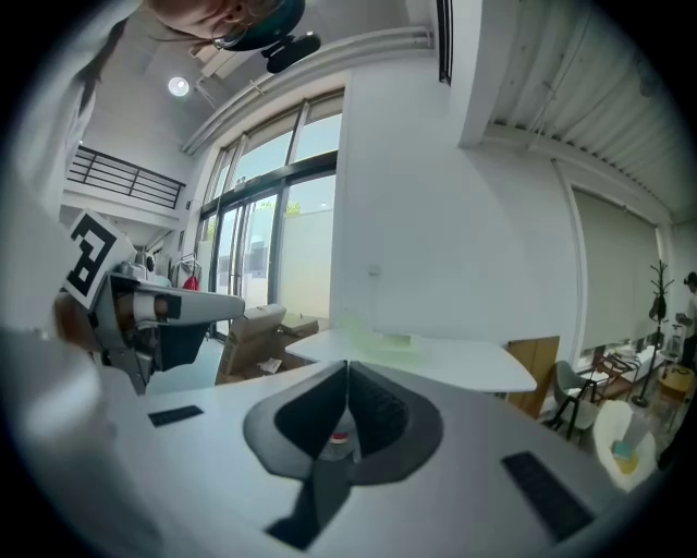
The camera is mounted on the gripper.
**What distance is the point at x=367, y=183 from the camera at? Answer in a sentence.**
Looking through the camera, the point at x=367, y=183 is about 1397 mm away.

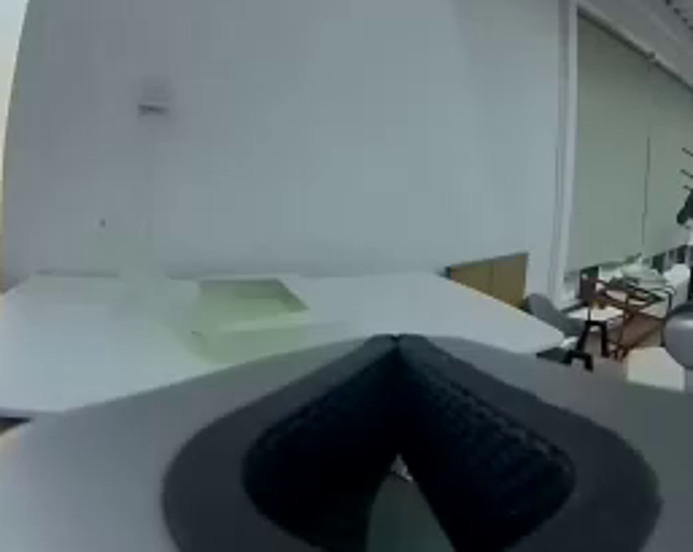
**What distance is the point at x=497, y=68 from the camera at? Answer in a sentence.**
Looking through the camera, the point at x=497, y=68 is about 1575 mm away.

